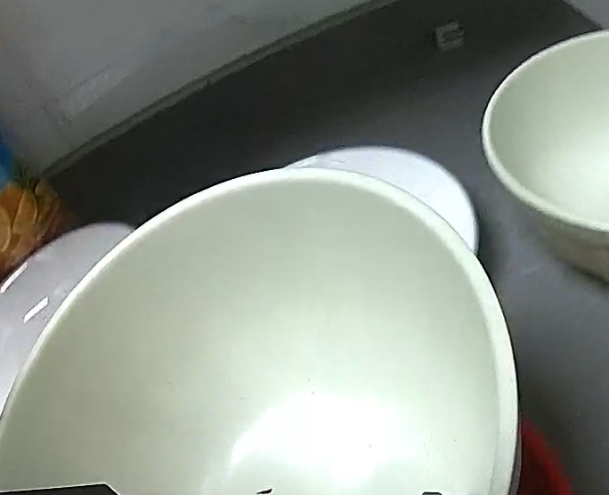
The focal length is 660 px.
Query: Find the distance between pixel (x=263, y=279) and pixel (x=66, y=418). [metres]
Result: 0.072 m
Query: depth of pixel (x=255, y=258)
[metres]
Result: 0.186 m.
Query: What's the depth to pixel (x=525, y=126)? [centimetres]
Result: It's roughly 30.7 cm from the lens.
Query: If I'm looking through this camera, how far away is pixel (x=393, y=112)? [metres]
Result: The camera is 0.453 m from pixel (x=393, y=112).
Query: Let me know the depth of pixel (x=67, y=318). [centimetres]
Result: Pixel (x=67, y=318) sits about 18.4 cm away.
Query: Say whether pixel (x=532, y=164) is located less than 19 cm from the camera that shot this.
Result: Nope.
